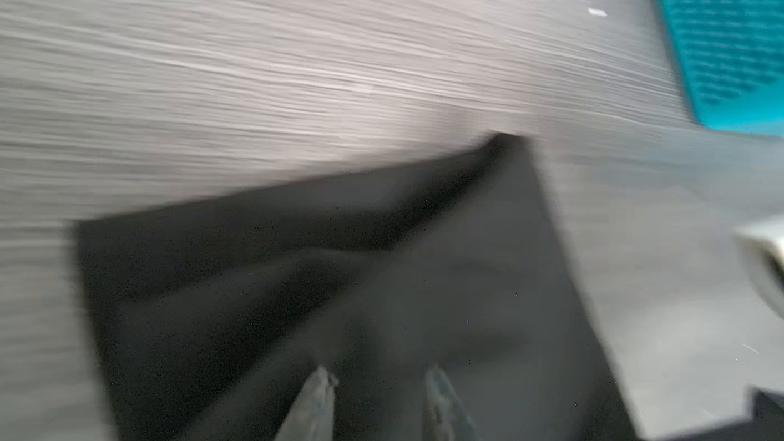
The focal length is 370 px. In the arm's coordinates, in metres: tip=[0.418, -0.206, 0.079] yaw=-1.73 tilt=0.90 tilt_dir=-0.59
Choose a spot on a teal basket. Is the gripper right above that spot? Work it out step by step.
Teal basket: pixel (765, 57)
Spot straight below the gripper: (296, 371)
Offset right in the picture ≈ 0.362 m
Offset up in the picture ≈ 0.206 m
Picture right, in the arm's axes = (cos(yaw), sin(yaw)) = (cos(-1.73), sin(-1.73)) = (-0.159, -0.987)
Picture up, in the arm's axes = (-sin(yaw), cos(yaw)) = (0.987, -0.159)
Move = offset right × picture right + offset up × picture up = 0.362 × (-0.159, -0.987) + 0.206 × (0.987, -0.159) = (0.146, -0.390) m
New position = tip + move = (0.418, -0.206) + (0.146, -0.390) = (0.564, -0.596) m
Distance to move = √(0.146² + (-0.390)²) = 0.416 m
Lined up (within 0.02 m)? 0.416 ≥ 0.02, so no
